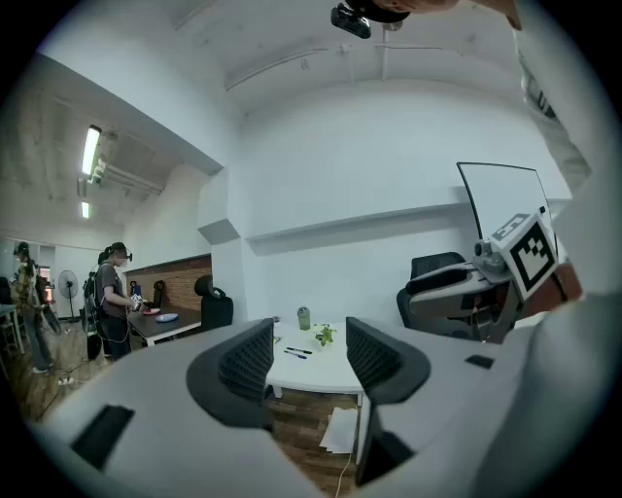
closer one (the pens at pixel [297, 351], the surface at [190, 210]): The pens at pixel [297, 351]
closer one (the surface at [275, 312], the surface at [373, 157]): The surface at [373, 157]
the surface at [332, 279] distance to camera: 1.112 metres
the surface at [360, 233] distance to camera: 1.085 metres
